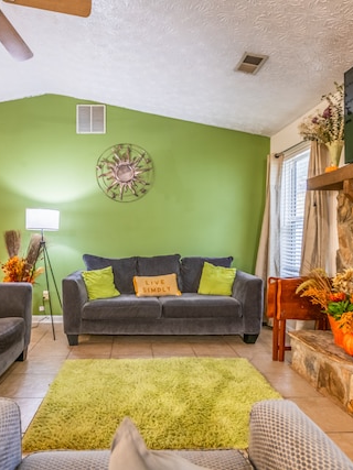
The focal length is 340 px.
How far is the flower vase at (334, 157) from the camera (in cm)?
281.1
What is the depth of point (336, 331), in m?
2.490
